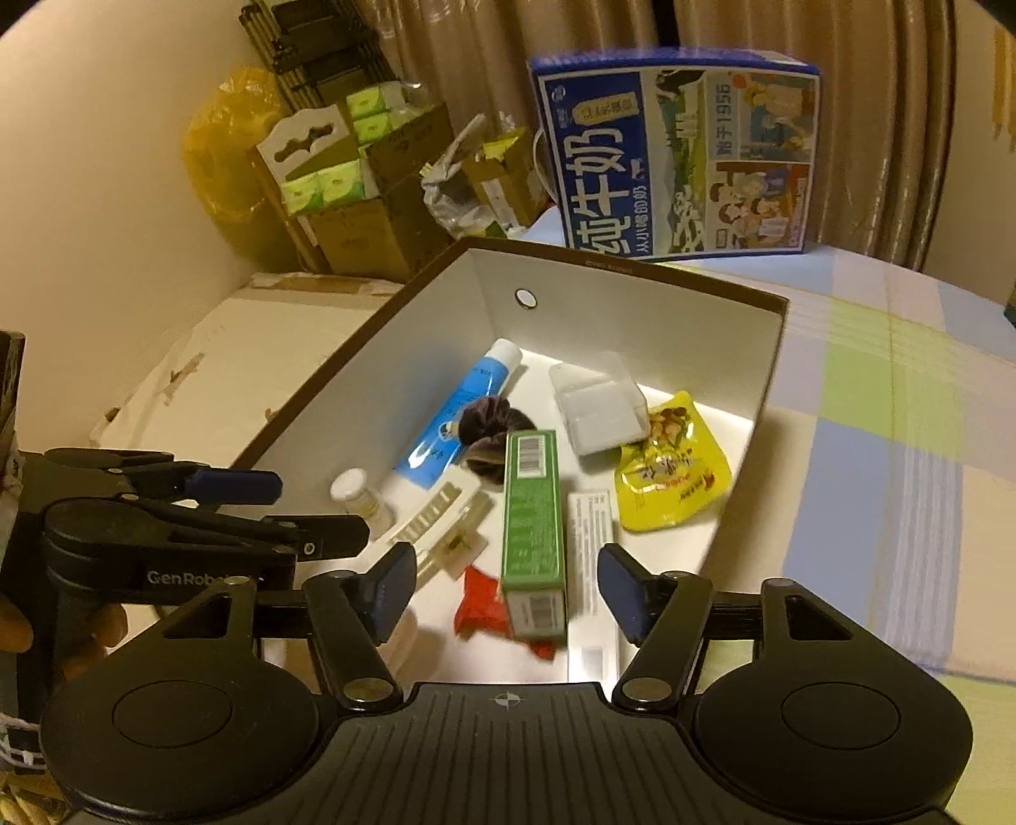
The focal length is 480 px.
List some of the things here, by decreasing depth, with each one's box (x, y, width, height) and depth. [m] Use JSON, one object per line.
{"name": "green box", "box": [353, 107, 69, 38], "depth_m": 1.097}
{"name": "green box", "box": [346, 81, 60, 40], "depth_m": 1.024}
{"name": "yellow plastic bag", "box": [183, 67, 115, 205], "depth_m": 0.944}
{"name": "green box", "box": [281, 172, 42, 44], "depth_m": 0.937}
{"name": "green box", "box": [317, 158, 61, 50], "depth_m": 0.879}
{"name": "blue milk carton box", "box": [530, 48, 290, 212], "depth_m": 0.365}
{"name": "blue tube", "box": [395, 339, 126, 150], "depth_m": 0.364}
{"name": "clear plastic container", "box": [549, 352, 100, 104], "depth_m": 0.350}
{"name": "dark scrunchie", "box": [457, 395, 79, 89], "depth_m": 0.330}
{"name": "small white bottle", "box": [330, 468, 64, 72], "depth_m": 0.312}
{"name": "open white box", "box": [237, 239, 550, 444], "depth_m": 0.303}
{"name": "yellow snack packet", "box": [615, 392, 117, 140], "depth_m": 0.297}
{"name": "white plastic clip", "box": [375, 465, 118, 124], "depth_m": 0.292}
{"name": "red packet", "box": [453, 565, 102, 95], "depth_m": 0.265}
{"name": "white box", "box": [566, 489, 56, 210], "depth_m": 0.221}
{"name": "green box", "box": [501, 430, 66, 208], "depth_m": 0.208}

